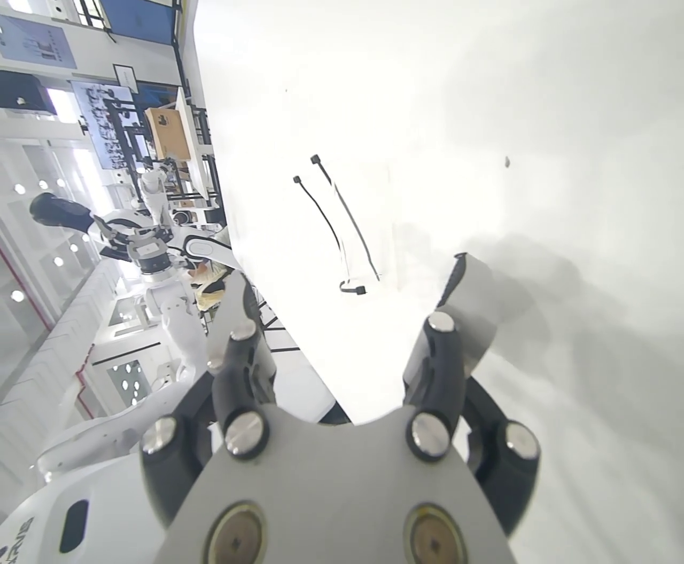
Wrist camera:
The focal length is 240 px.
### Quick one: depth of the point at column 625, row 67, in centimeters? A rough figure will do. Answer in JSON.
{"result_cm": 7}

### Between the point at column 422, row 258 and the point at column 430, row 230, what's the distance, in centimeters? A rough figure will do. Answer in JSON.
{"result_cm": 2}

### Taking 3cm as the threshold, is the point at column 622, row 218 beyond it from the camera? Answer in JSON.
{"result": true}

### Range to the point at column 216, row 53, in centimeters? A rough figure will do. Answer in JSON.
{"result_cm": 41}

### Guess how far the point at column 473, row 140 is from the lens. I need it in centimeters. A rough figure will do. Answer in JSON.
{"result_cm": 11}

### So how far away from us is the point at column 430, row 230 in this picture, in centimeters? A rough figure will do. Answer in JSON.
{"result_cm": 14}

